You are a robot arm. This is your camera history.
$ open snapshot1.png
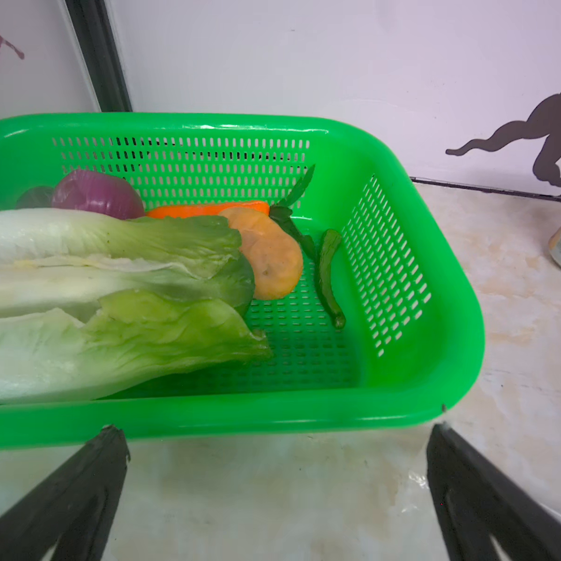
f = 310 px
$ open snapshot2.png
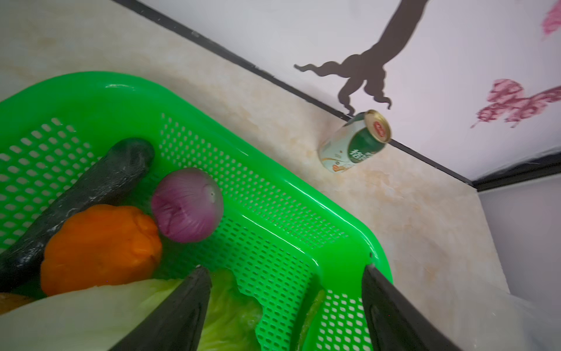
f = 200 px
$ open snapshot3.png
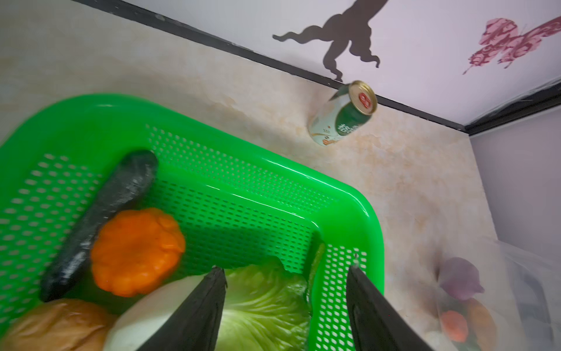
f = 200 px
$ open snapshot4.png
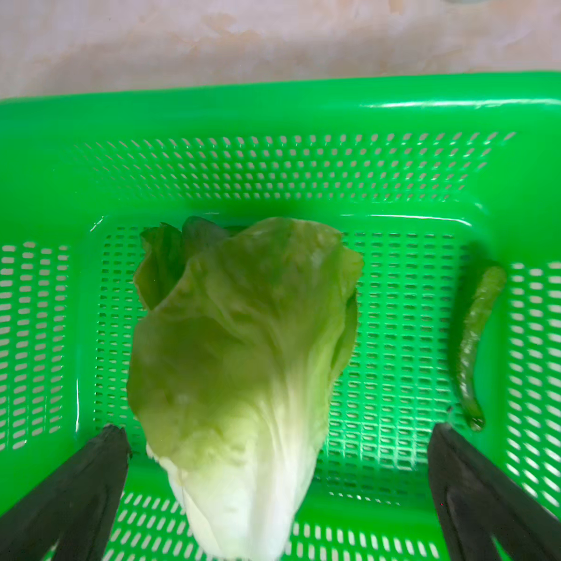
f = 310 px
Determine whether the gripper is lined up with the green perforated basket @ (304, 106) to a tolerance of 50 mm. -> no
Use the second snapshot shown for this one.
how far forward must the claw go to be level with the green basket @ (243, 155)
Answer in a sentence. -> The axial distance from the jaws to the green basket @ (243, 155) is 129 mm.
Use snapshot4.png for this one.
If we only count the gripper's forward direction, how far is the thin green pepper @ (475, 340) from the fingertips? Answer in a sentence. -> In the gripper's forward direction, the gap from the tips to the thin green pepper @ (475, 340) measures 95 mm.
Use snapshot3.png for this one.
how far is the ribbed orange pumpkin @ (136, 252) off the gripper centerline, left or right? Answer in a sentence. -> Measured left/right from the fingertips, the ribbed orange pumpkin @ (136, 252) sits 136 mm to the left.
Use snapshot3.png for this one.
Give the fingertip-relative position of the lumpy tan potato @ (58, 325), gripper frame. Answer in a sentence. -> Seen from the gripper's frame, the fingertips reach the lumpy tan potato @ (58, 325) by moving 183 mm to the left, 92 mm down and 30 mm forward.
